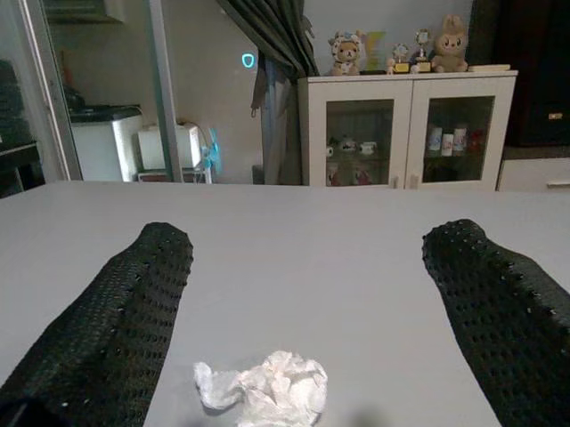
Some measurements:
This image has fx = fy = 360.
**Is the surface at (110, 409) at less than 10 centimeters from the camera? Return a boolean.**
True

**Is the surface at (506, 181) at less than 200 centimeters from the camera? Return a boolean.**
True

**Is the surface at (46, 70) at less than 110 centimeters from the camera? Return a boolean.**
False

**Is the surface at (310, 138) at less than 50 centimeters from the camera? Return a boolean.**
False

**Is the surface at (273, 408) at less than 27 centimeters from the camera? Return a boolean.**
True

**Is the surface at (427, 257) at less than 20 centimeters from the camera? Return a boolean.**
True

